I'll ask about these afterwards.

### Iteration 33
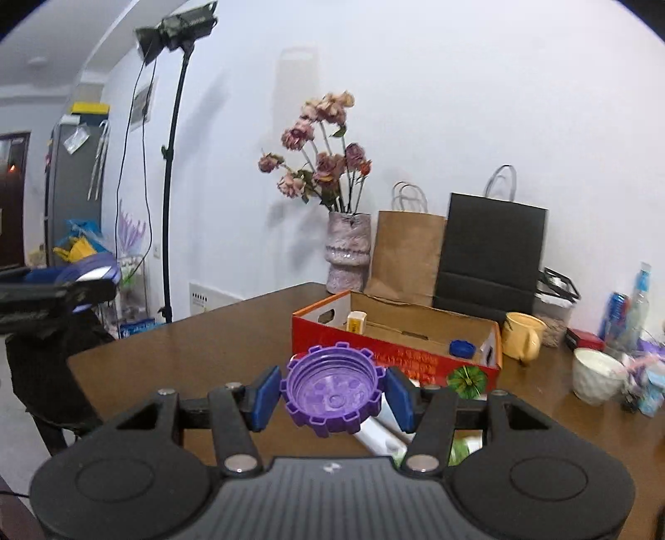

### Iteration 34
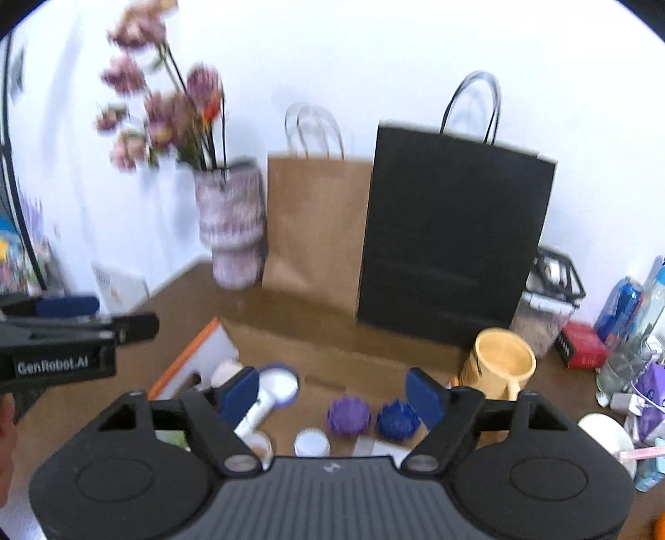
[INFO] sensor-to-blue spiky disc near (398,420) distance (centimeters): 35.6
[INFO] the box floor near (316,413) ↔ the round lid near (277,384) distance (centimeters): 6.8
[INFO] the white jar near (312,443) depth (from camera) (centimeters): 32.9
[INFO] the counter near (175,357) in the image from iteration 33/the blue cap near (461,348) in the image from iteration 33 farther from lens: blue cap
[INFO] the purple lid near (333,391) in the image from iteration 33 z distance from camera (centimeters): 13.9
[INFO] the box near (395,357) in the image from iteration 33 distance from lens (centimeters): 43.5
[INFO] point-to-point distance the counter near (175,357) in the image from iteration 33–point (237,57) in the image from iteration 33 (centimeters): 138.2
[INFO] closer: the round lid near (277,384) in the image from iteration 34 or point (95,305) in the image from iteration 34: point (95,305) in the image from iteration 34
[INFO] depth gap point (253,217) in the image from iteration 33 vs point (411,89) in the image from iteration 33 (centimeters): 41.6
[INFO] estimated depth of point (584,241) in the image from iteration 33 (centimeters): 61.6
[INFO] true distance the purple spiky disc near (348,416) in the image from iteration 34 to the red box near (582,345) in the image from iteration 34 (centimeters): 44.5
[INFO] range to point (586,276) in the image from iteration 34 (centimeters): 44.8
